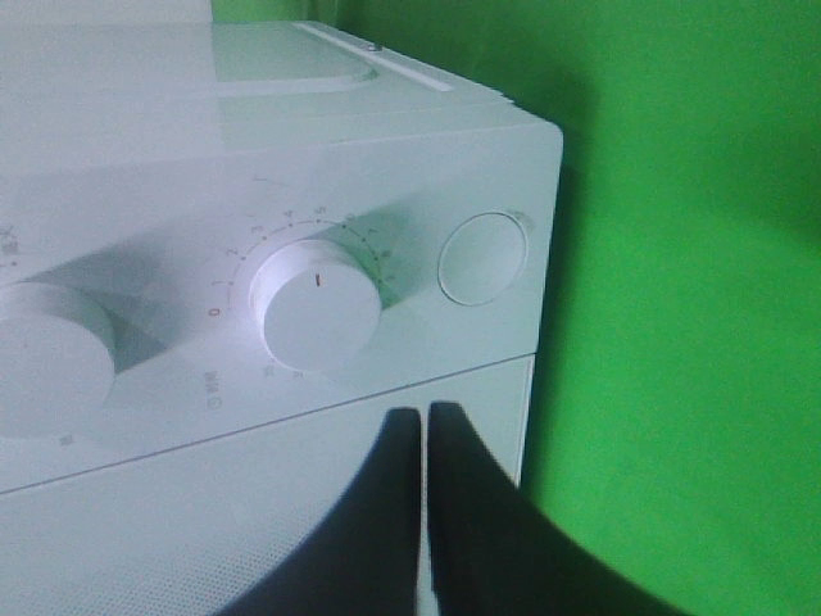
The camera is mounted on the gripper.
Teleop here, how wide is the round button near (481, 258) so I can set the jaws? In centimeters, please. About 3.4 centimeters
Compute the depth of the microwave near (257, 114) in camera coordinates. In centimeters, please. About 20.7 centimeters
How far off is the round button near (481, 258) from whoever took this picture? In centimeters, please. About 21.4 centimeters
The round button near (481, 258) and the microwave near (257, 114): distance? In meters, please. About 0.086 meters
